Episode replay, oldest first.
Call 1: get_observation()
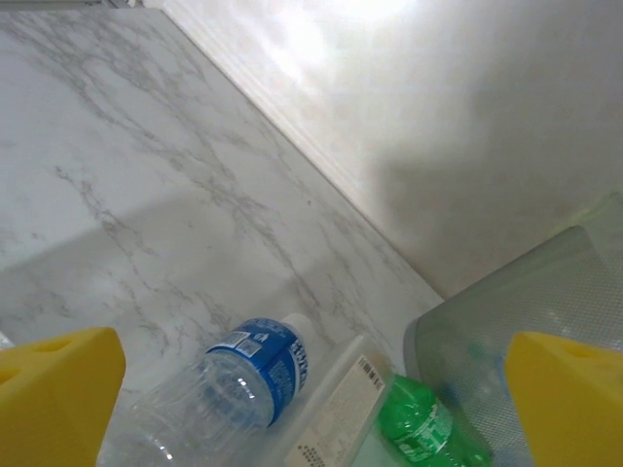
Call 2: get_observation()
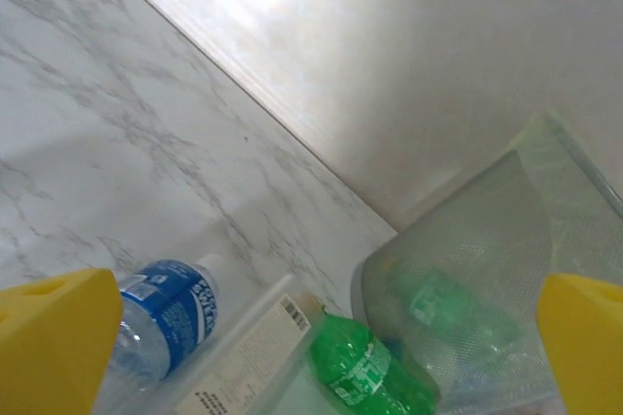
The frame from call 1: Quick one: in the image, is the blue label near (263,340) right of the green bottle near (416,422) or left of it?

left

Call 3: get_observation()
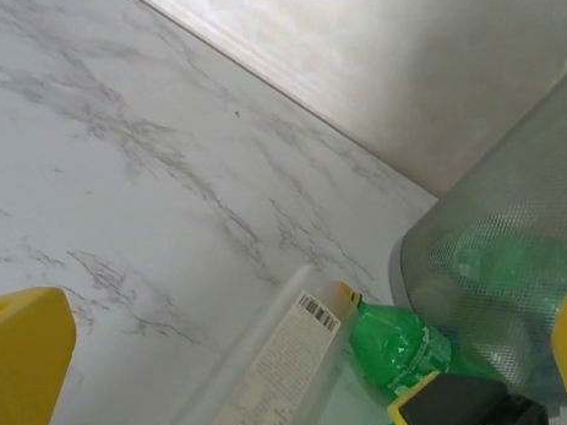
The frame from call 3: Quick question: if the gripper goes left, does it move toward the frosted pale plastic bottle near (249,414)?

yes

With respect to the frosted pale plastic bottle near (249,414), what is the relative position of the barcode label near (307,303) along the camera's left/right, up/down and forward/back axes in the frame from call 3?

right 2.8 cm, up 3.5 cm and forward 7.0 cm

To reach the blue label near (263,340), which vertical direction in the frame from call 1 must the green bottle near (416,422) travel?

up

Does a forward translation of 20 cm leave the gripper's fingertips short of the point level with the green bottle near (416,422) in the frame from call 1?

no

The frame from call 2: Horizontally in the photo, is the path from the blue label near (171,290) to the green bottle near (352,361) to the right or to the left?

right

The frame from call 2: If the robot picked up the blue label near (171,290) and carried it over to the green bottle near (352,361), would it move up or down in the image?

down

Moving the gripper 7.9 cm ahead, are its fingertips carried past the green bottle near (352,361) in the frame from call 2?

no

